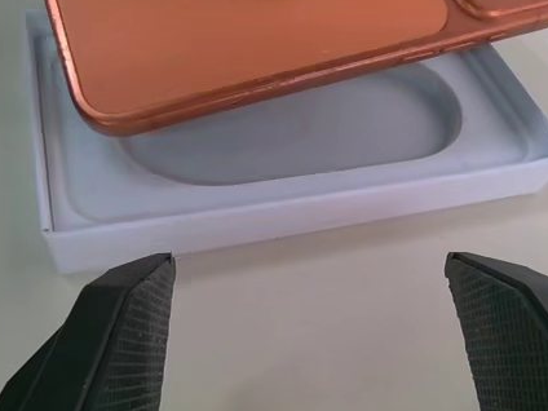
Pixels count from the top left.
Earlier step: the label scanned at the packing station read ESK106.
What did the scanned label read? The scanned label read ESK106.
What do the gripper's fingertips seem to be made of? They seem to be made of black, ridged rubber or plastic.
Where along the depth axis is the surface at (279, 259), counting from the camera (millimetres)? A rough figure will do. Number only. 159
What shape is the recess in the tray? A long oval with rounded ends
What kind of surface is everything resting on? A plain, pale tabletop
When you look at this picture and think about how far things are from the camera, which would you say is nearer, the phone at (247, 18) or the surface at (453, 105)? phone at (247, 18)
